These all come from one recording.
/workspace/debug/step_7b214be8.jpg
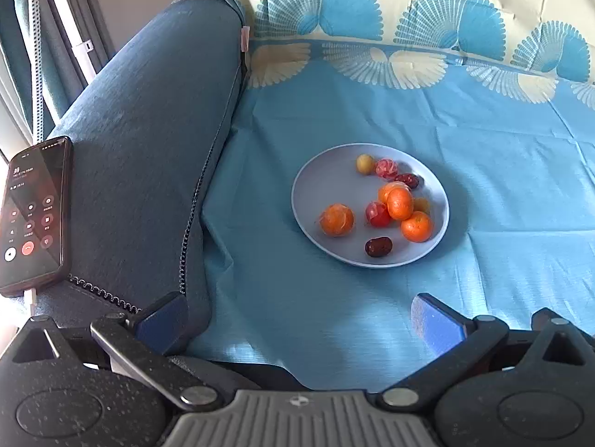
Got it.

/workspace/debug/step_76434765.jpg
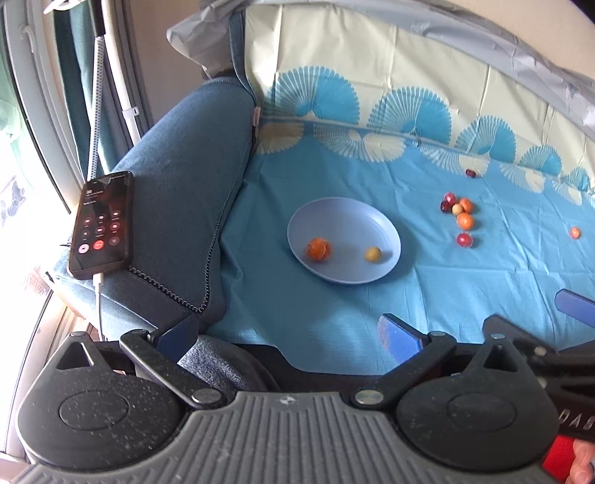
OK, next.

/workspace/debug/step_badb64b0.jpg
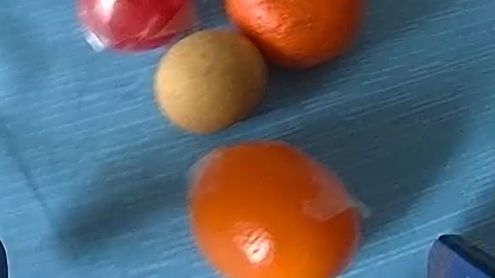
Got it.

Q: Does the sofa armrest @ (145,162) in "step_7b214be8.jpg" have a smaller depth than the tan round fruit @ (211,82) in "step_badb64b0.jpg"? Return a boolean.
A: false
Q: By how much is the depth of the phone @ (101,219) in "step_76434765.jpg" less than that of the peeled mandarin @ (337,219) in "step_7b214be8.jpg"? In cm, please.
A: 12.2cm
